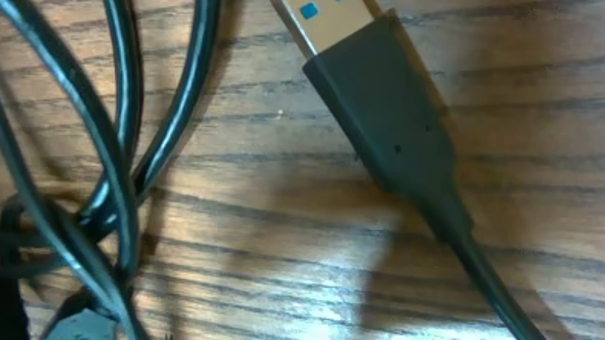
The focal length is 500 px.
excess range of the spot at pixel x=55, y=129 relative to the spot at pixel x=501, y=132 (metres): 0.025
measured depth of the spot at pixel x=418, y=262 (metres): 0.098
Distance (the spot at pixel x=256, y=94, the spot at pixel x=501, y=132) (metres): 0.044
the spot at pixel x=418, y=262 / the spot at pixel x=328, y=89 distance (metres): 0.040
the spot at pixel x=596, y=179 distance from lens (metres): 0.085
direct distance the spot at pixel x=368, y=160–the spot at pixel x=596, y=179 (metres): 0.037
